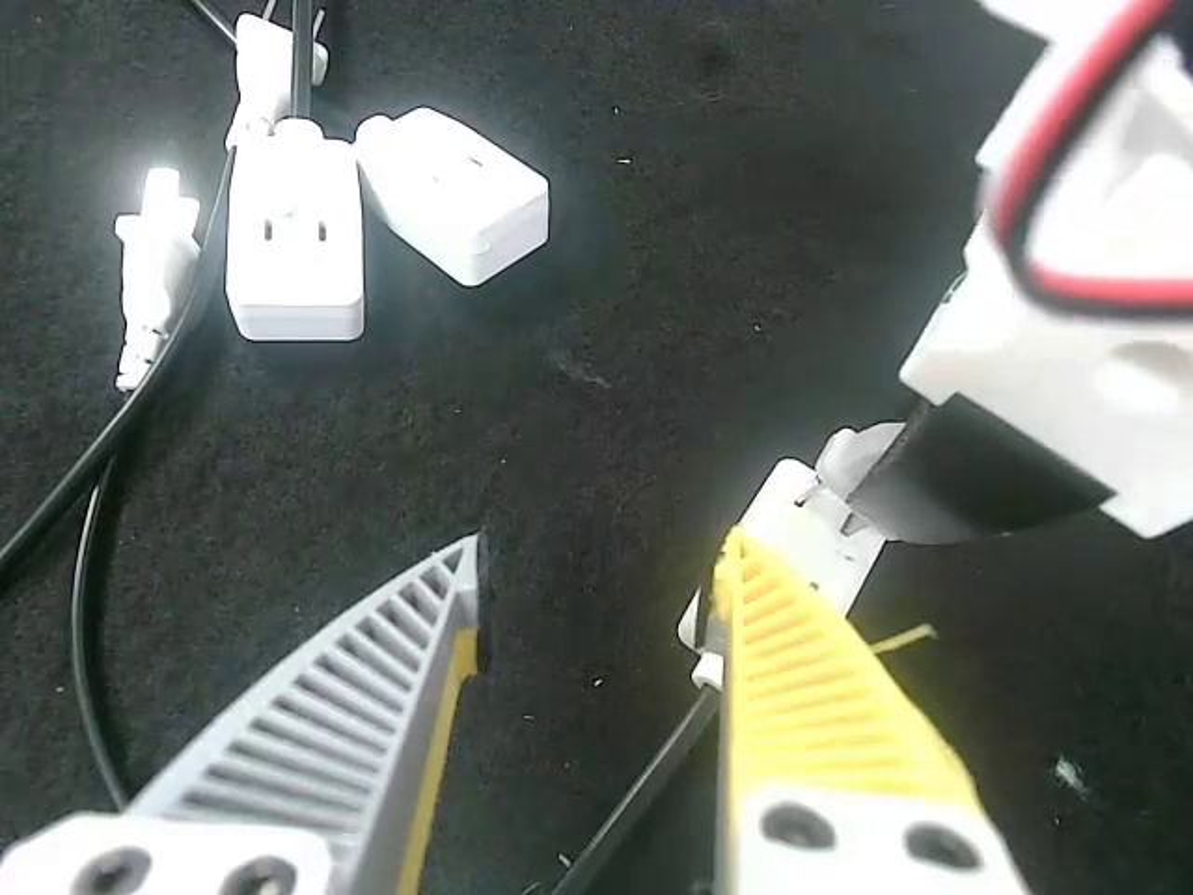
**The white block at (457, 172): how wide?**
36 mm

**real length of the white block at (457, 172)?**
59 mm

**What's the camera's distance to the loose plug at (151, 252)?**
202 mm

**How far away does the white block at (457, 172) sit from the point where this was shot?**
221 mm

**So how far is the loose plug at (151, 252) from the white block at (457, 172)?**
77 mm

